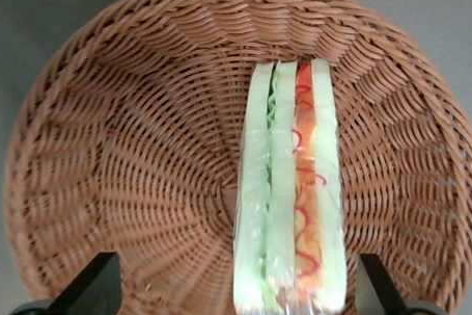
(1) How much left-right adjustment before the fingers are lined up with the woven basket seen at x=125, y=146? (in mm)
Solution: 90 mm left
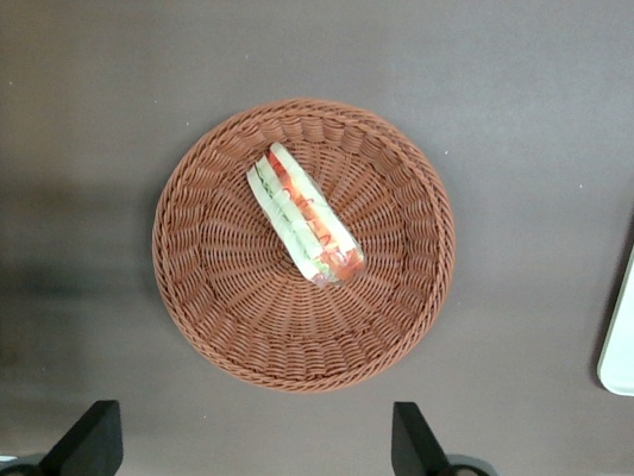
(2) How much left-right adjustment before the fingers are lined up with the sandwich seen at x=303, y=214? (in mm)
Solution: 22 mm right
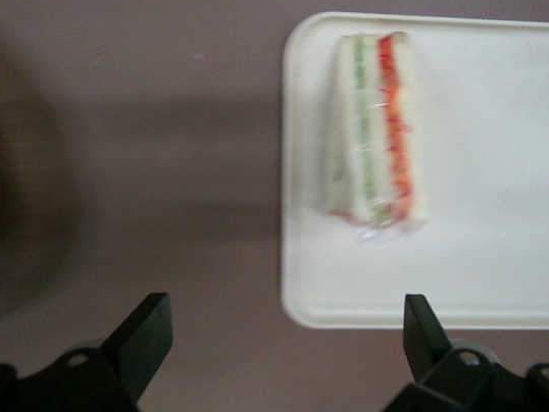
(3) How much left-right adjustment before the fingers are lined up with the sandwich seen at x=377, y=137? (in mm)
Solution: 50 mm right
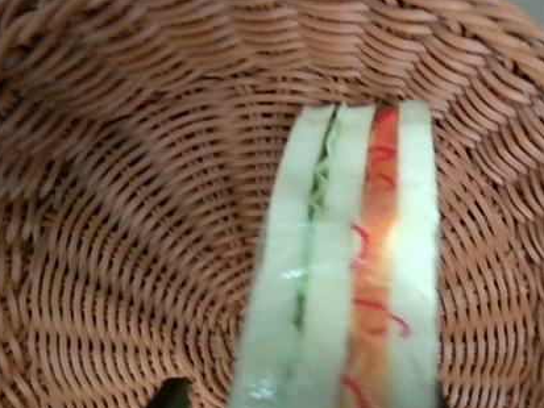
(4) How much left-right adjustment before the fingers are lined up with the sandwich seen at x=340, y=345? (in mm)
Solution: 11 mm right
